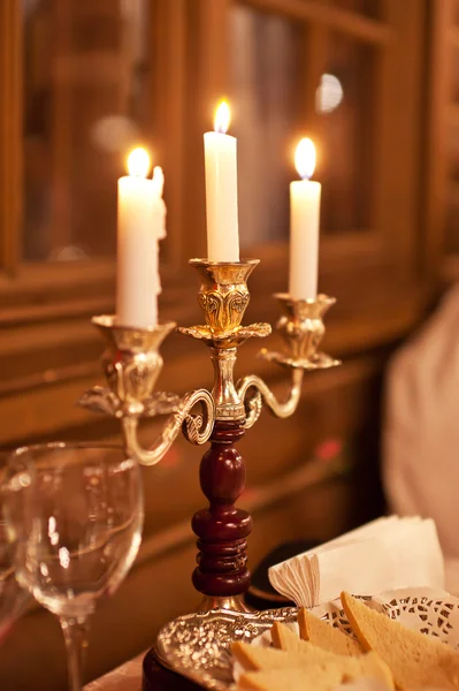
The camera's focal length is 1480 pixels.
Of the white candle at pixel [139, 243] and the candelabra stem at pixel [222, 521], the more remote from the camera is the candelabra stem.
The Euclidean distance from the spot at [45, 453] to the white napkin at pixel [364, 562] measures 30.5 centimetres.
Relative to the camera, the brass candelabra arm at pixel [139, 390] sits at a depth of 81.8 centimetres.
